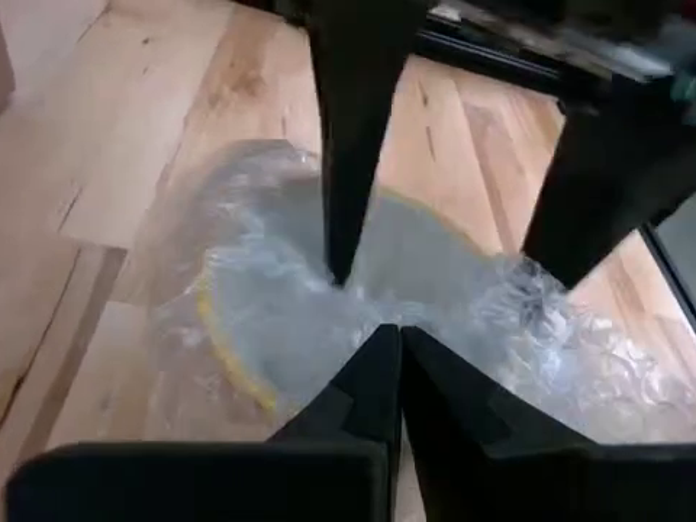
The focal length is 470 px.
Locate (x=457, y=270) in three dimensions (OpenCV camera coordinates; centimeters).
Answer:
(3.4, 0.3, 14.3)

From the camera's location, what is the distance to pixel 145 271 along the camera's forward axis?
22.7 cm

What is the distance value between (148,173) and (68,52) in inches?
5.16

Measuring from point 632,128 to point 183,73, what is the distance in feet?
1.02

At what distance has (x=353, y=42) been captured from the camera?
0.11 m

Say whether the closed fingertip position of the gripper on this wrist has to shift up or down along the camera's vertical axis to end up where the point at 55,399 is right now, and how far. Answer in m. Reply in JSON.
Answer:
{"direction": "down", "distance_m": 0.032}

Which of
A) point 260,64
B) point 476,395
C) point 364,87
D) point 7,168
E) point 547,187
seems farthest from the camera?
point 260,64

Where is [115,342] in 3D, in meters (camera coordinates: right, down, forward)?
(-0.099, 0.035, 0.200)

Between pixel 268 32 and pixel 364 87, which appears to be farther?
pixel 268 32

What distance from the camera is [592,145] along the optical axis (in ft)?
0.48

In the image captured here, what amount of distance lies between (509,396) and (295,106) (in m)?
0.33

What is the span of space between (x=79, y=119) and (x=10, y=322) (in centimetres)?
14.4

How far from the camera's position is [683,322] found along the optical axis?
1.063ft

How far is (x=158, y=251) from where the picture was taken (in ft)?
0.78

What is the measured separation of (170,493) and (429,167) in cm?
34.5

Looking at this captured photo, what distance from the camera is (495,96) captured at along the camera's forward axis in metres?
0.48

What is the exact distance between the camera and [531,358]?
0.413 feet

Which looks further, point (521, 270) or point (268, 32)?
point (268, 32)

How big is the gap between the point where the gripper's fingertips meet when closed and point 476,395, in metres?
0.04

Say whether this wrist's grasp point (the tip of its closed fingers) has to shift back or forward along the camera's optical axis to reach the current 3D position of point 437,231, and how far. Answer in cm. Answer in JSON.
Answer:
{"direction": "forward", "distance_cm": 4.1}

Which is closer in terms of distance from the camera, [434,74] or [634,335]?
[634,335]

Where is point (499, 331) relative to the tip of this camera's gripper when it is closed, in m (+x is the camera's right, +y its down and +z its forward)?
(0.029, -0.001, 0.019)

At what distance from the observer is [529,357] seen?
12.6cm

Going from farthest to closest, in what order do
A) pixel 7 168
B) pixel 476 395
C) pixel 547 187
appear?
pixel 7 168, pixel 547 187, pixel 476 395

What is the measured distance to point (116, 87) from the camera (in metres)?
0.31

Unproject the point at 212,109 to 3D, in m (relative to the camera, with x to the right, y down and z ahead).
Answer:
(-0.094, -0.105, 0.328)

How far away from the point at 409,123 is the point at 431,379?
0.35 metres
